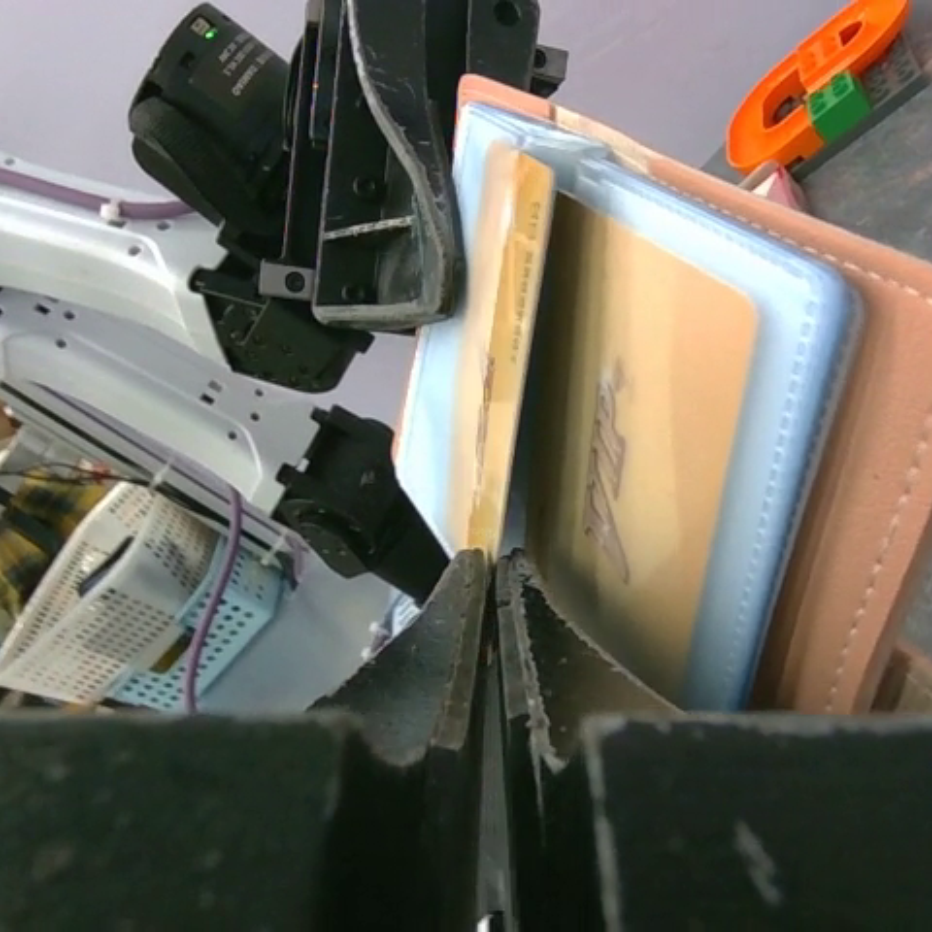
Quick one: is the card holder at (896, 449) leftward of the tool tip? no
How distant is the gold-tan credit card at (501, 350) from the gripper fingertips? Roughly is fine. 4 centimeters
